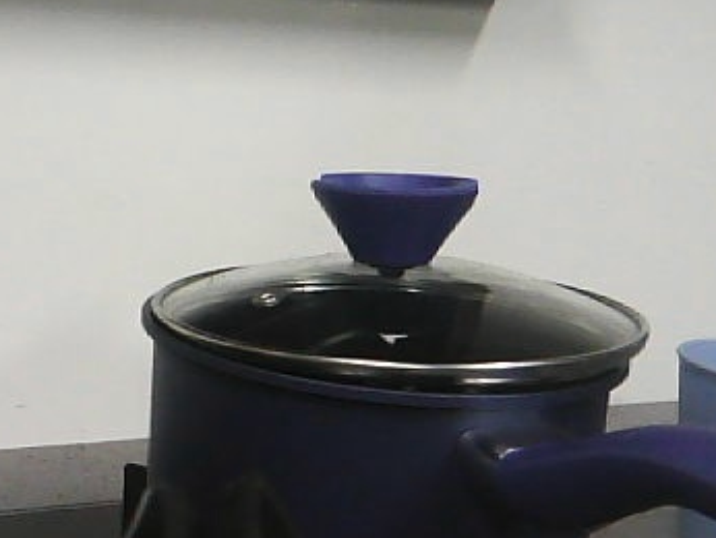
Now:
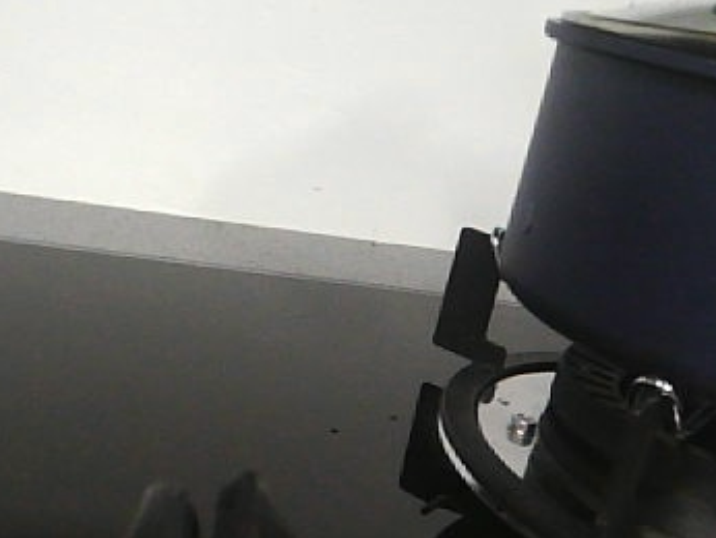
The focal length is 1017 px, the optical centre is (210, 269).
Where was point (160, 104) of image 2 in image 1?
out of view
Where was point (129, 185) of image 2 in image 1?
out of view
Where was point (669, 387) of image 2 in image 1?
out of view
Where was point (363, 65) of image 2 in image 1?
[41, 288]
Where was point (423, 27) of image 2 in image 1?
[90, 247]
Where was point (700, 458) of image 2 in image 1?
out of view
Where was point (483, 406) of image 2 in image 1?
out of view
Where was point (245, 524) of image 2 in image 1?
on the gripper
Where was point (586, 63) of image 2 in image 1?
[171, 359]
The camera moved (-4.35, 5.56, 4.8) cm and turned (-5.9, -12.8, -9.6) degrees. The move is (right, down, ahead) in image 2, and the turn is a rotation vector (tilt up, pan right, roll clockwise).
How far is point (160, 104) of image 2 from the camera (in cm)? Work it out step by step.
Same point in image 1: out of view, so can't triangulate
Estimated depth ≈ 55.5 cm
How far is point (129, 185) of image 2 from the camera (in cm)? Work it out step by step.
Same point in image 1: out of view, so can't triangulate
Estimated depth ≈ 56.9 cm
